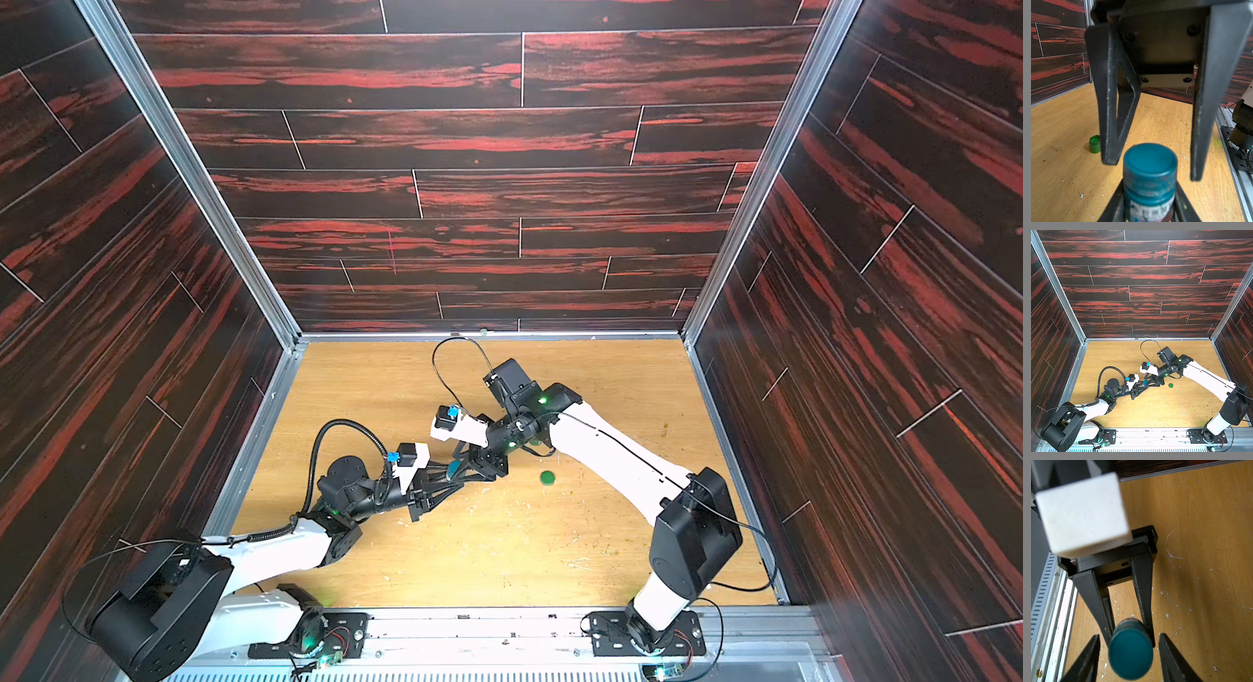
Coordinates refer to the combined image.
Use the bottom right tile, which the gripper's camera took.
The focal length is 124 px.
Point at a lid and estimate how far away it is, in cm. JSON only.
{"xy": [1130, 653], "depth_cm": 8.6}
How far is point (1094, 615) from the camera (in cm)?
11.5
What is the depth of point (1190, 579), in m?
0.303
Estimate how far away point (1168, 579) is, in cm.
31.4
